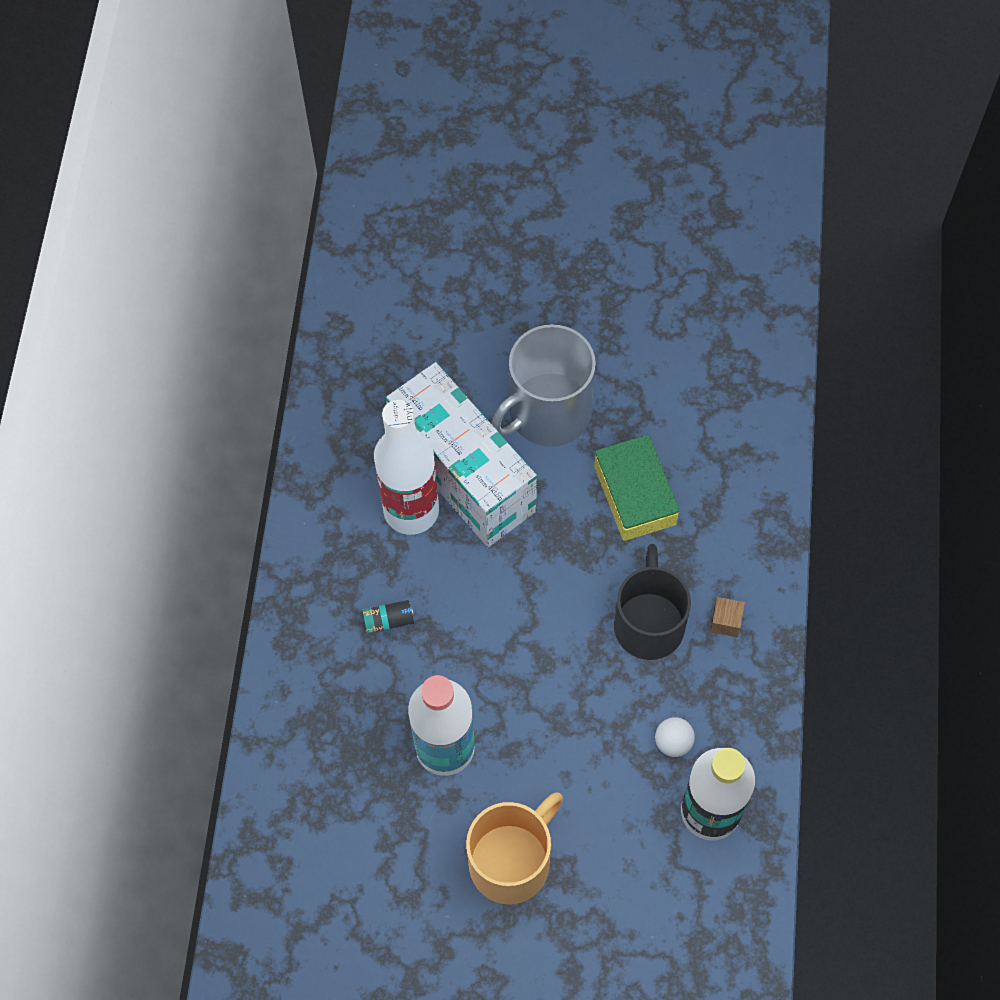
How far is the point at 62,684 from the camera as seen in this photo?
1809 mm

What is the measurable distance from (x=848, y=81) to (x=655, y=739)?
5.299 ft

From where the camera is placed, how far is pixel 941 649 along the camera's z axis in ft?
8.797

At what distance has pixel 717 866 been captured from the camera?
1.836 metres

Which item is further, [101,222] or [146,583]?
[146,583]

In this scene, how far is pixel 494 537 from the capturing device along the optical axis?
1.963 metres

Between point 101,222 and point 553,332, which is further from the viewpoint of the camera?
point 553,332

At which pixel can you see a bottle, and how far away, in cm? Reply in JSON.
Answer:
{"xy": [442, 726], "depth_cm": 174.6}

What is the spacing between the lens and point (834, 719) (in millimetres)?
2663

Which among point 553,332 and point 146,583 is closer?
point 553,332

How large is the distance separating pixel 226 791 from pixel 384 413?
1.385ft

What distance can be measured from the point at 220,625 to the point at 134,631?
491 millimetres

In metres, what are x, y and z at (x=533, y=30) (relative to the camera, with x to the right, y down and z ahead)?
(0.041, -0.570, 2.247)

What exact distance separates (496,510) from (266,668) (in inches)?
11.45

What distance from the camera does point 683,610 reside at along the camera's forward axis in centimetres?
191.3

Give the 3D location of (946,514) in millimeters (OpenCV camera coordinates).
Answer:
(659, 21, 2734)

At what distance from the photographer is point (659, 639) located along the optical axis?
6.119ft

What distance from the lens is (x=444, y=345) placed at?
81.66 inches
